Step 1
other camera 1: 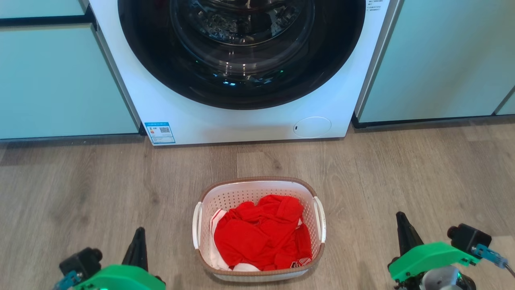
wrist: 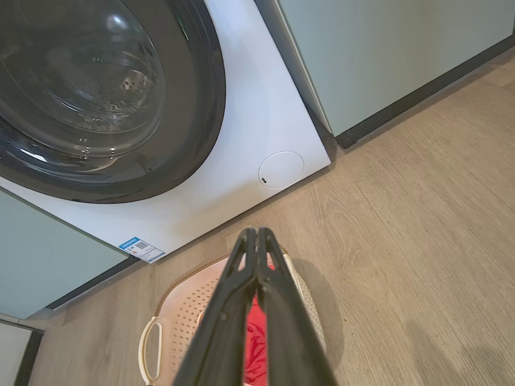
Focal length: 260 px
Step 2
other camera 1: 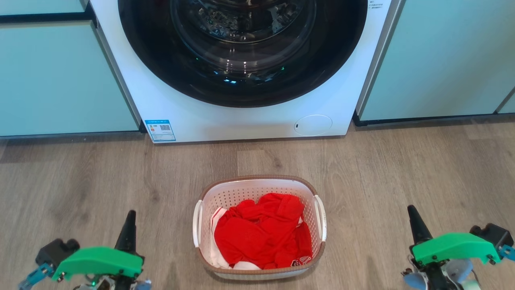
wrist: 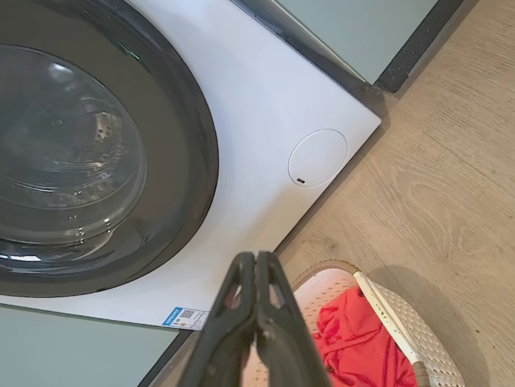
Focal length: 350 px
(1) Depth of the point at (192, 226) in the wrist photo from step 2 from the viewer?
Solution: Close to 574 mm.
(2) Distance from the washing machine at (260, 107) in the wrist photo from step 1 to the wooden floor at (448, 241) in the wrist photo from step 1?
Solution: Just about 416 mm.
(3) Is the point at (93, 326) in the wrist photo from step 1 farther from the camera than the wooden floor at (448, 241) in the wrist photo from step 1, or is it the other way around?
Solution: Farther: the point at (93, 326) in the wrist photo from step 1
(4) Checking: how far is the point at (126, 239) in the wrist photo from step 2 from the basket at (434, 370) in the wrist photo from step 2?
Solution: My estimate is 462 mm.
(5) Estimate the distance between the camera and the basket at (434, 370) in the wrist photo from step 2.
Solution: Roughly 342 mm from the viewpoint.
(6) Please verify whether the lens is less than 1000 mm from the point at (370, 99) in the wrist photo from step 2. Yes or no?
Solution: yes
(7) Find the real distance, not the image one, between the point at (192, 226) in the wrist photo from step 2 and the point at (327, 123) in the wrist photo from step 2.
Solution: Straight line: 277 mm.
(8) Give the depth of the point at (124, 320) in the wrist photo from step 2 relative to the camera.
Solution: It's about 721 mm away.
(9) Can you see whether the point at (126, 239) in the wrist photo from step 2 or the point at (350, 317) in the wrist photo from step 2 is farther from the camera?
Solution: I'd go with the point at (126, 239) in the wrist photo from step 2.
